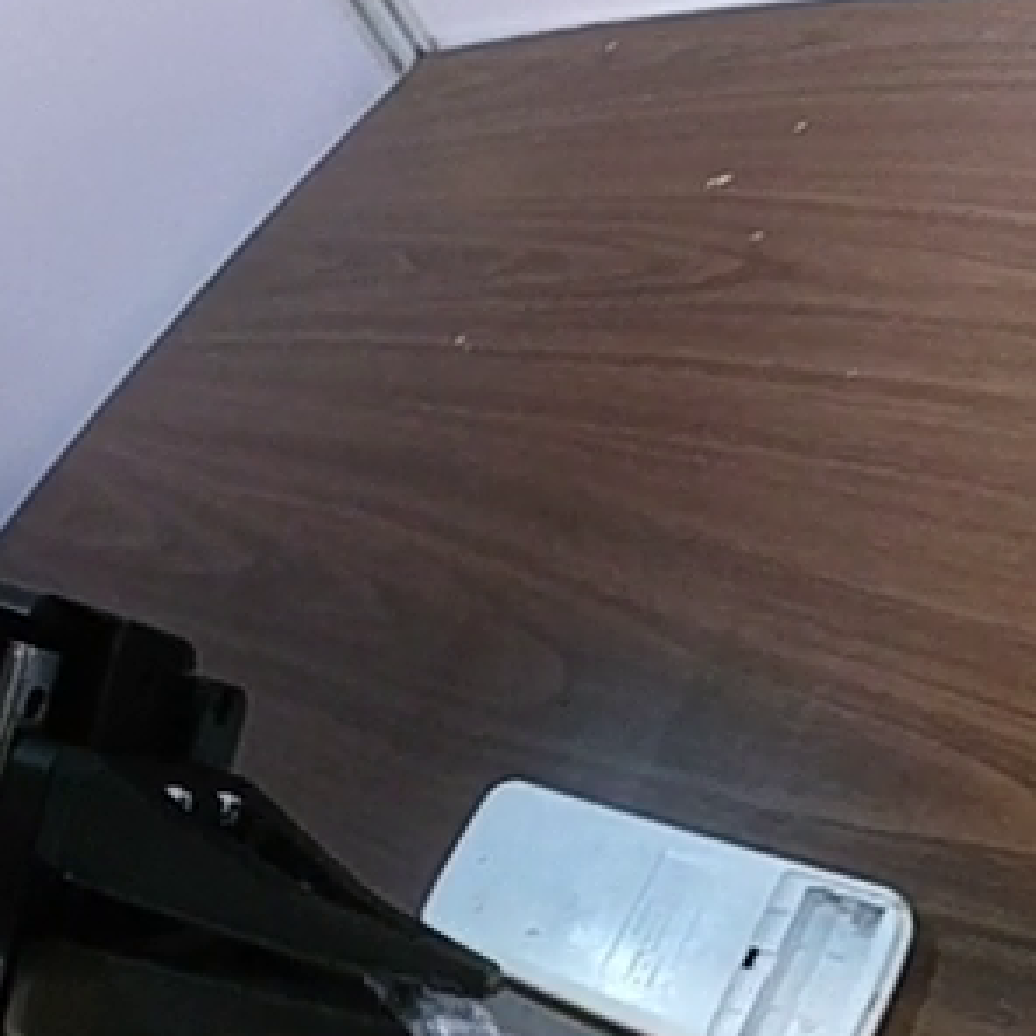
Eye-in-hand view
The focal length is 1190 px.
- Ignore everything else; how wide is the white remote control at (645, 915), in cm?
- About 5.4 cm, judging by the image.
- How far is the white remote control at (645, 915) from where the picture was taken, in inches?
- About 11.6 in from the camera.
